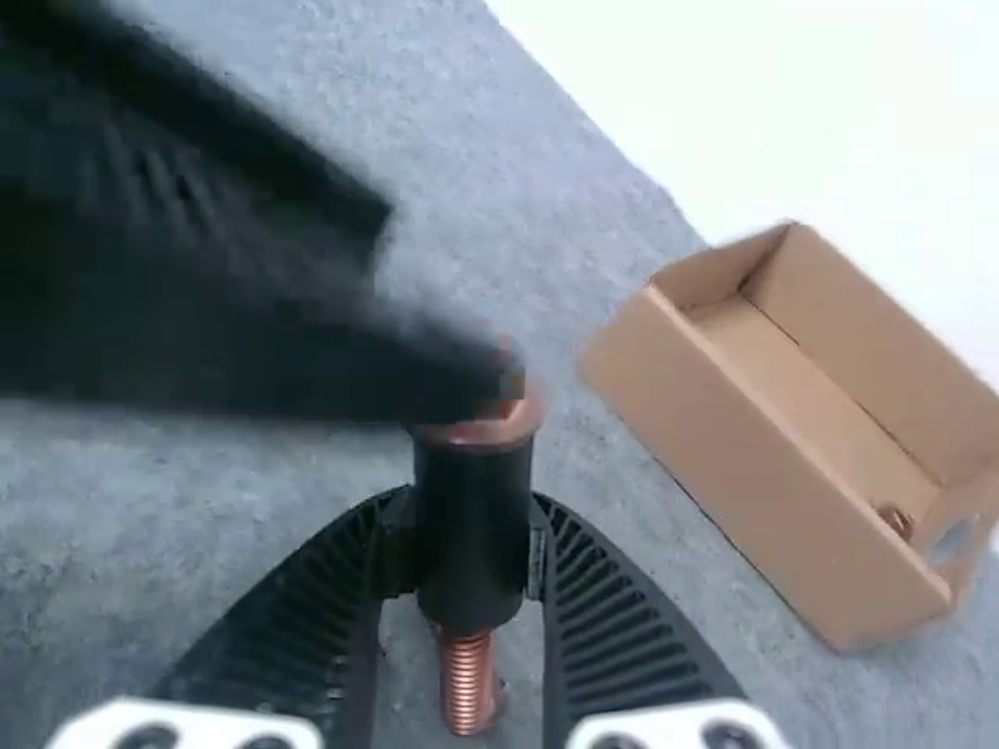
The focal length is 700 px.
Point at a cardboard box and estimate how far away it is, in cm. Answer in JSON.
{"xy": [823, 428], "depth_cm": 44.0}
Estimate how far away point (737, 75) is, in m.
0.490
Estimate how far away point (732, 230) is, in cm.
52.2
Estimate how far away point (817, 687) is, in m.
0.316
